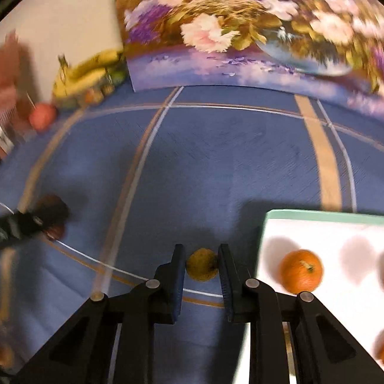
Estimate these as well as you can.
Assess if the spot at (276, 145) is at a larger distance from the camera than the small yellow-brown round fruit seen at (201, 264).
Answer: Yes
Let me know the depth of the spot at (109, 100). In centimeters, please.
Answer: 30.8 centimeters
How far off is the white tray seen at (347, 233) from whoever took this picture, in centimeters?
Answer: 12.0 centimeters
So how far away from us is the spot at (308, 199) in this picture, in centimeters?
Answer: 14.4 centimeters
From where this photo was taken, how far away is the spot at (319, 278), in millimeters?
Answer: 93 millimeters
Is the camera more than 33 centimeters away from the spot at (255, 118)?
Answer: No
